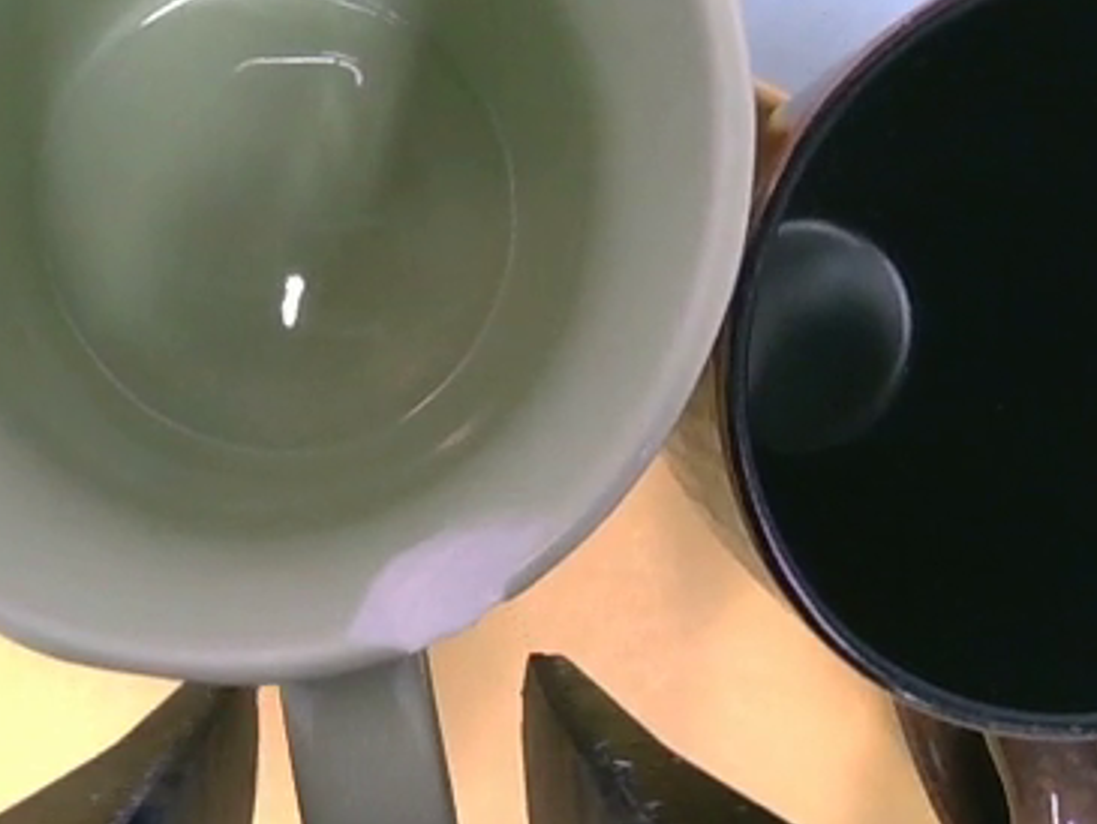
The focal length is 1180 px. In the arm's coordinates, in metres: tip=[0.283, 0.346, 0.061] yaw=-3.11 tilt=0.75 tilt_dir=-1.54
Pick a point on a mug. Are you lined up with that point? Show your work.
Mug: pixel (214, 224)
Where the gripper would land if it went straight down: (388, 682)
Error right in the image ≈ -0.026 m
Error up in the image ≈ 0.062 m
Image right, in the arm's axes = (cos(yaw), sin(yaw)) = (cos(-3.11), sin(-3.11)) = (-1.000, -0.032)
Image up, in the arm's axes = (-sin(yaw), cos(yaw)) = (0.032, -1.000)
Move = error right * image right + error up * image up = -0.026 * (-1.000, -0.032) + 0.062 * (0.032, -1.000) = (0.028, -0.061) m
New position = tip + move = (0.283, 0.346) + (0.028, -0.061) = (0.311, 0.285) m
Distance to move = sqrt(0.028^2 + (-0.061)^2) = 0.067 m
Lined up (within 0.02 m)? 0.067 >= 0.02, so no
